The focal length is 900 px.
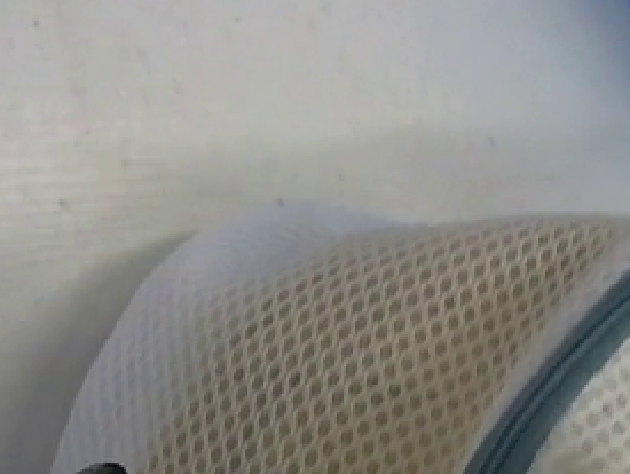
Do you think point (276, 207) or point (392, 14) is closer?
point (276, 207)

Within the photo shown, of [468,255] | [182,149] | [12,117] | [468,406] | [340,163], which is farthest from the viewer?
[340,163]

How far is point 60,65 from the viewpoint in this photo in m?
0.251

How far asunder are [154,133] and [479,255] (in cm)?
12.6

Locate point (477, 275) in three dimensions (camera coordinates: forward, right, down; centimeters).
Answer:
(16.5, 3.1, 0.7)

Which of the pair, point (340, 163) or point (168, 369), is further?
point (340, 163)

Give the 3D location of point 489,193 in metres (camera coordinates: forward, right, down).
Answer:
(0.345, 0.068, -0.017)

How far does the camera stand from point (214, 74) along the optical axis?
27.9 centimetres

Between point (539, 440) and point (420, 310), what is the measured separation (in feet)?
0.115

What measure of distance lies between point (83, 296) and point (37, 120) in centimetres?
4.7

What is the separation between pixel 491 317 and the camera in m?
0.157

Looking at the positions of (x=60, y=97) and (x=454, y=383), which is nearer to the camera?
(x=454, y=383)

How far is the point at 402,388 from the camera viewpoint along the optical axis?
156 mm

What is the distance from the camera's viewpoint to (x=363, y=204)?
1.007 feet

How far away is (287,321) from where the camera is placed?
178mm

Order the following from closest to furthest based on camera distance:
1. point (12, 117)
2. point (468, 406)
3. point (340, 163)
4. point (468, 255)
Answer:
1. point (468, 406)
2. point (468, 255)
3. point (12, 117)
4. point (340, 163)

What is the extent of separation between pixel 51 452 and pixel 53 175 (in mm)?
72

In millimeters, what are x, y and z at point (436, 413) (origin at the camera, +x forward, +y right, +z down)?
(151, 21, 30)

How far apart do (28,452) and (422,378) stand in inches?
4.80

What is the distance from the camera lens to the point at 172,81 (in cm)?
27.0

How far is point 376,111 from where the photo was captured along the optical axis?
316 mm

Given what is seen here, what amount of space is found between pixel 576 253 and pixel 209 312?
7.8 centimetres

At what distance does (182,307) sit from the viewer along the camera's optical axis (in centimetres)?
19.9
